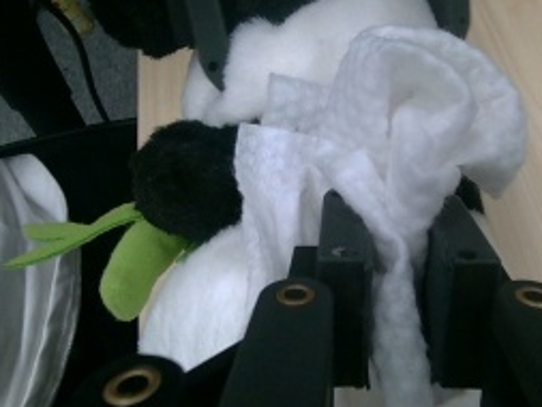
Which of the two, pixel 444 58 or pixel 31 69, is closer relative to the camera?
pixel 444 58

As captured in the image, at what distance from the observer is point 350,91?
0.287ft

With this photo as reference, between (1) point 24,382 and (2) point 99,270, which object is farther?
(2) point 99,270

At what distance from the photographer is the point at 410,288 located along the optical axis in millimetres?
85

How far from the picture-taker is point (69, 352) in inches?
12.78

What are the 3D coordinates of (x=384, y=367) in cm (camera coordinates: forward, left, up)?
(8.2, -2.0, -2.9)

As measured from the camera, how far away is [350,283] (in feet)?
0.25

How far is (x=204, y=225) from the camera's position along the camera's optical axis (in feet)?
0.42

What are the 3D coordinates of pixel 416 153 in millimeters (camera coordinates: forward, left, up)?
(82, -27, 9)

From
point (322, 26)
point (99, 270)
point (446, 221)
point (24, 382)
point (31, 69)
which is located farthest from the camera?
point (31, 69)

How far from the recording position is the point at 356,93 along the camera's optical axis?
0.284 feet

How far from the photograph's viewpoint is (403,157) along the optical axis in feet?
0.27

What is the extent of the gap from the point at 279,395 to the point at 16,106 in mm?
584

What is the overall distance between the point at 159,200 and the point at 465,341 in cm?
8.3

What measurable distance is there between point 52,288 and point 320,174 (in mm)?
277

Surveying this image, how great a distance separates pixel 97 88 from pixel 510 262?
112.8 centimetres

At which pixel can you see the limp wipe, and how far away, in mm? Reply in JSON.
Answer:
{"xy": [401, 131], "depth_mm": 83}

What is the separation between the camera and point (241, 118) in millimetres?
146
